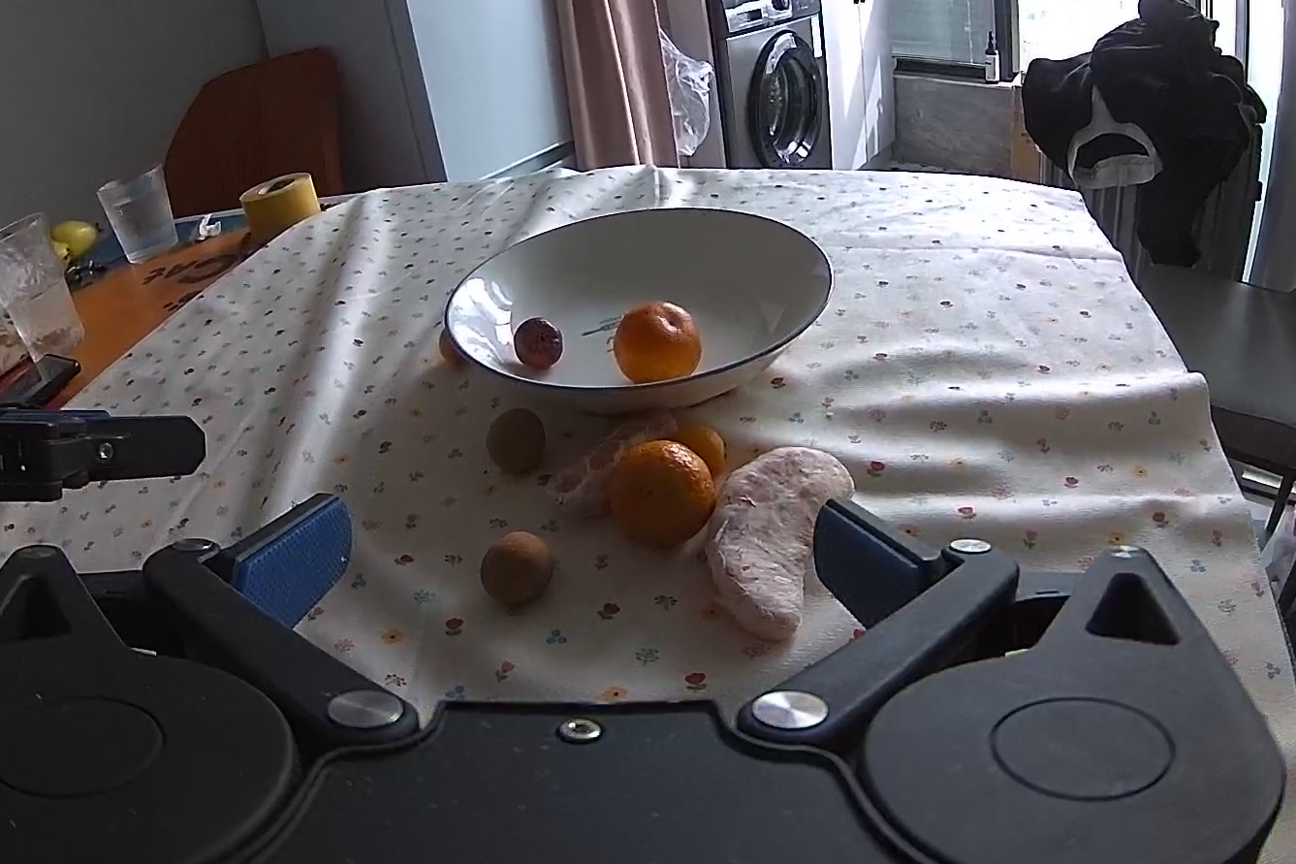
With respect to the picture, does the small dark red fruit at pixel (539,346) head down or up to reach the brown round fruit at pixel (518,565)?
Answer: down
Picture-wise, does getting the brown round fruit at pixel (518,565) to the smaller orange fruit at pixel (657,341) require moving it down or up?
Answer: up
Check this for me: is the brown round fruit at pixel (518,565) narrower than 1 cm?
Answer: nope
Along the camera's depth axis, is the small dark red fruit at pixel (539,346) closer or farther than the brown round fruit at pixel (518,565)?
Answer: farther
